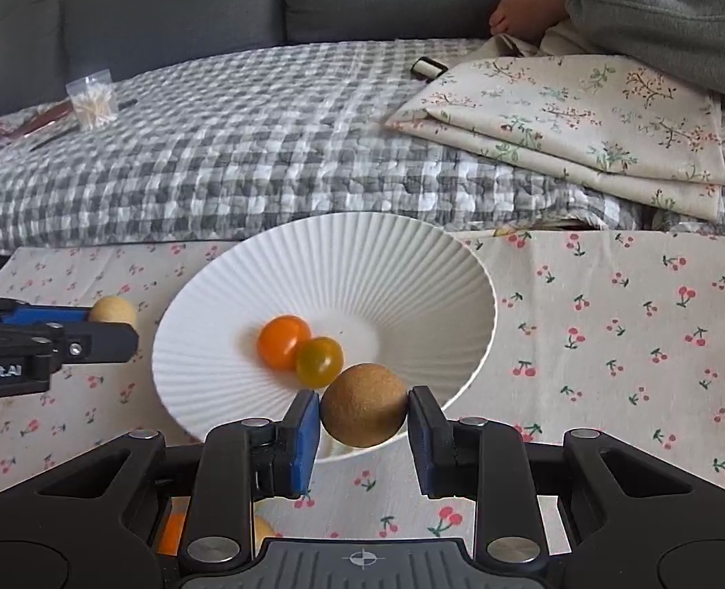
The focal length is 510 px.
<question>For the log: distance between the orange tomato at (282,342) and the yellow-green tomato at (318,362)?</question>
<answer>1.2in</answer>
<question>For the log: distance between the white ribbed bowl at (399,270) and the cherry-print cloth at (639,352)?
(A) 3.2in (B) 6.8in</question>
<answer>B</answer>
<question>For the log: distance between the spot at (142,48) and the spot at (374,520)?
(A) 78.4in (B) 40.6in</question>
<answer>B</answer>
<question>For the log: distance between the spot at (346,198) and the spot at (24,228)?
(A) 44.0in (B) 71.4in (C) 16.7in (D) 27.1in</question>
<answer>C</answer>
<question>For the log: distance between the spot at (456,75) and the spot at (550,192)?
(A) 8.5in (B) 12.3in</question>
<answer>A</answer>
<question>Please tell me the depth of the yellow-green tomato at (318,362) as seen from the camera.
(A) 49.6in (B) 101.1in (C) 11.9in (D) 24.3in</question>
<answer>C</answer>
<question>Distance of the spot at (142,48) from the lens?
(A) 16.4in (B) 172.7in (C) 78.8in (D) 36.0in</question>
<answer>D</answer>
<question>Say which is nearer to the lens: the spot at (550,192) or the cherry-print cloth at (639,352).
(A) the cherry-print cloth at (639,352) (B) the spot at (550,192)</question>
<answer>A</answer>
